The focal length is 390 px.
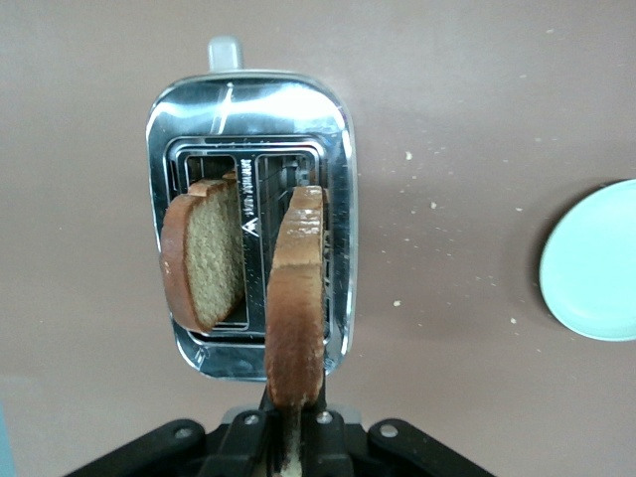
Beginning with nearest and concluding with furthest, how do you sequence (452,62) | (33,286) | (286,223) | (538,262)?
(286,223) < (452,62) < (538,262) < (33,286)

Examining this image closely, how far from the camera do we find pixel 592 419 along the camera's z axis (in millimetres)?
527

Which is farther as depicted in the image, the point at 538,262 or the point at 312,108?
the point at 538,262

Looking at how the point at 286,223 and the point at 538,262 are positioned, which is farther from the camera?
the point at 538,262

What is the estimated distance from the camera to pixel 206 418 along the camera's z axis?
0.570m

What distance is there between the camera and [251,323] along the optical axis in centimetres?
31.0

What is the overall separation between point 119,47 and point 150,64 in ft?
0.123

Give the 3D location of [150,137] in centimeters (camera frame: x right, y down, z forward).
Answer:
(-12.0, -7.4, 27.0)

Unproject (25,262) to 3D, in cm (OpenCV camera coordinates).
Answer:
(-39.6, 2.7, 51.1)

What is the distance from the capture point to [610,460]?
21.48 inches

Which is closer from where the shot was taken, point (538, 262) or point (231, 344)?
point (231, 344)

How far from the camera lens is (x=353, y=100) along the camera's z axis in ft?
1.393

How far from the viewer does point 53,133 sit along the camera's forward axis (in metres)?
0.456

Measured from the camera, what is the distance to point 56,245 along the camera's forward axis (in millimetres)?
500

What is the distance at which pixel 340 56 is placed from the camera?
1.352ft

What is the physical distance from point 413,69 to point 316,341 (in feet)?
1.238

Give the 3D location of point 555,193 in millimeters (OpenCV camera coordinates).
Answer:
(269, -57, 440)

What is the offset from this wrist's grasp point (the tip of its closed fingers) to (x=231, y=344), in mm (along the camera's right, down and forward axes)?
(-64, 21, 152)

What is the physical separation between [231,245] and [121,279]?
28.3 centimetres

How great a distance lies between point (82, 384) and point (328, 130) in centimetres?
54.9

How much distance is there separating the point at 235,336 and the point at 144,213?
250mm

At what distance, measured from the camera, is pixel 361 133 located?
0.435 meters

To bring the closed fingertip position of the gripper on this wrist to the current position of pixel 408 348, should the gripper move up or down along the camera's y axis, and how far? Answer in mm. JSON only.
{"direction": "down", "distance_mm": 78}

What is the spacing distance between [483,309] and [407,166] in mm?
209

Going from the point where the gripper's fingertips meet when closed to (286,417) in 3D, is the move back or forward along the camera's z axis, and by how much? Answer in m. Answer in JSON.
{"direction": "back", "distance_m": 0.037}

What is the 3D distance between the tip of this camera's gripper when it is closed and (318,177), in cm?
15.2

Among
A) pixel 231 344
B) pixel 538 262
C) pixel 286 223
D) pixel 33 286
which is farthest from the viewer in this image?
pixel 33 286
